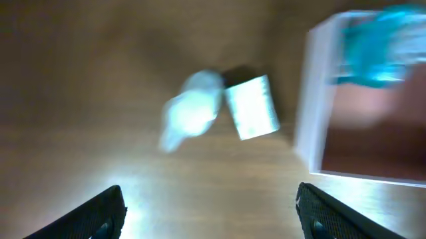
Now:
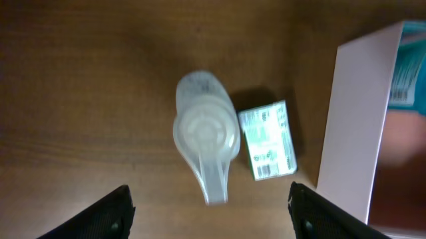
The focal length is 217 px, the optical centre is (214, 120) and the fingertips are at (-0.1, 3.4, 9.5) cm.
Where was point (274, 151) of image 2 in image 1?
[257, 116]
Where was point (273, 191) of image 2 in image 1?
[257, 148]
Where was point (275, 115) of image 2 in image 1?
[258, 87]
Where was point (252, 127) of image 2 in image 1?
[237, 99]
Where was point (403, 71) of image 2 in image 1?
[352, 51]
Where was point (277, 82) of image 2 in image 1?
[261, 60]
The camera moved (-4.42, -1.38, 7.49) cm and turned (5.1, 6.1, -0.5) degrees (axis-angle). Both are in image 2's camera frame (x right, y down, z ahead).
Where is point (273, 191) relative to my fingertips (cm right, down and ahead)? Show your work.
Match in image 1: (257, 148)
Lens distortion: small
Without the rotation = (257, 148) rotated by (-5.1, -6.1, 0.5) degrees = (234, 168)
Shift in x = 234 - 273 = -39 px
Pixels from centre = 234 - 214 = 20 px
Depth = (focal length * move right - pixels from centre * move ahead) / shift = (217 * (-4.42) - 20 * 7.49) / (-39) = (-959.14 - 149.8) / (-39) = -1108.94 / (-39) = 28.4 cm
Right of the camera ~ 7.8 cm
Down from the camera ~ 9.5 cm
Offset = (right, down, depth) - fingertips = (7.8, 9.5, 28.4) - (-0.1, 3.4, 9.5) = (7.9, 6.1, 18.9) cm
Is that point where the fingertips would close? no
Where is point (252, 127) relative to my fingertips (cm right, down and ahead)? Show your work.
Match in image 1: (237, 99)
Lens distortion: small
Without the rotation = (237, 99) rotated by (-5.1, -6.1, 0.5) degrees = (214, 119)
Shift in x = 214 - 252 = -38 px
Pixels from centre = 214 - 214 = 0 px
Depth = (focal length * move right - pixels from centre * move ahead) / shift = (217 * (-4.42) - 0 * 7.49) / (-38) = (-959.14 - 0) / (-38) = -959.14 / (-38) = 25.2 cm
Right of the camera = (x - centre x) * depth / focal length = (252 - 214) * 25.2 / 217 = 4.4 cm
Down from the camera = (y - centre y) * depth / focal length = (127 - 120) * 25.2 / 217 = 0.8 cm
Offset = (right, down, depth) - fingertips = (4.4, 0.8, 25.2) - (-0.1, 3.4, 9.5) = (4.5, -2.6, 15.7) cm
Is that point where the fingertips would close? no
